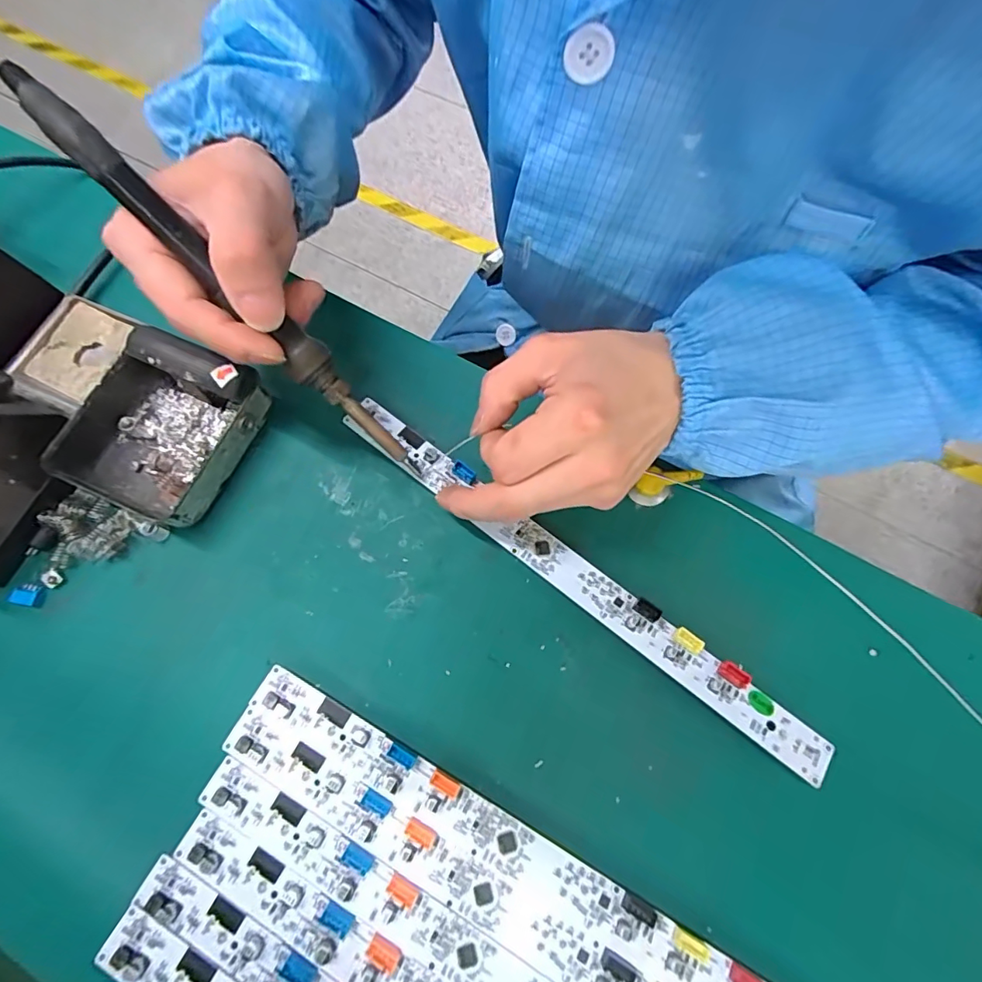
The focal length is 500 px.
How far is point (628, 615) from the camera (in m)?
0.249
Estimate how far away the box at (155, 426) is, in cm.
26.7
